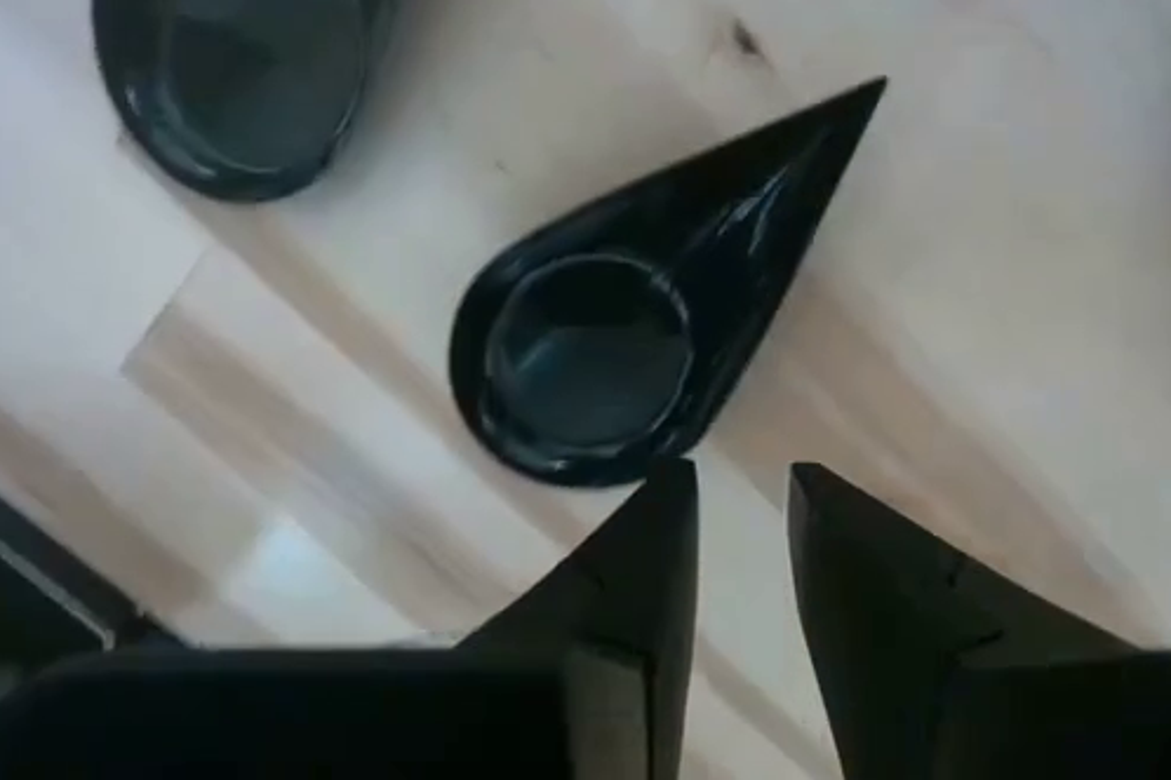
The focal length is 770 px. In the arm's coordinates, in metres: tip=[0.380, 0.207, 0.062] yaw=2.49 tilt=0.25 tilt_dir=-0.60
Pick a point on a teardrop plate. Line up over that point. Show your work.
Teardrop plate: at (621, 337)
Going straight down, the gripper lands at: (783, 385)
Error right in the image ≈ -0.026 m
Error up in the image ≈ 0.013 m
Image right, in the arm's axes = (cos(yaw), sin(yaw)) = (cos(2.49), sin(2.49)) = (-0.795, 0.606)
Image up, in the arm's axes = (-sin(yaw), cos(yaw)) = (-0.606, -0.795)
Move = error right · image right + error up · image up = -0.026 · (-0.795, 0.606) + 0.013 · (-0.606, -0.795) = (0.013, -0.026) m
New position = tip + move = (0.380, 0.207) + (0.013, -0.026) = (0.393, 0.181) m
Distance to move = √(0.013² + (-0.026)²) = 0.029 m
Already lined up (within 0.02 m)? 0.029 ≥ 0.02, so no
